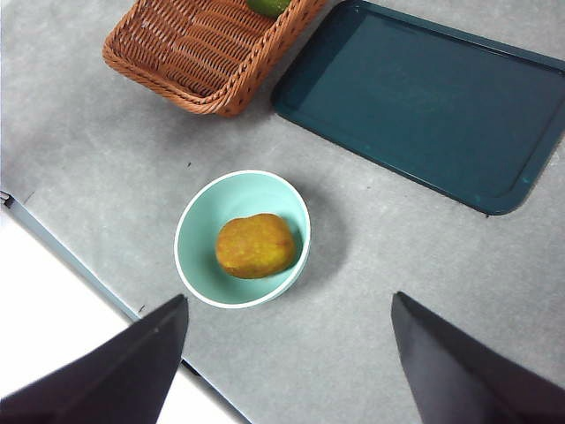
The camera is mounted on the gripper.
### Comparing the teal-green bowl seen at [242, 193] with the fruit seen at [256, 247], is it an error to call the teal-green bowl seen at [242, 193] the smaller one?
yes

### Would the teal-green bowl seen at [242, 193] take up more room on the table than the fruit seen at [256, 247]?
yes

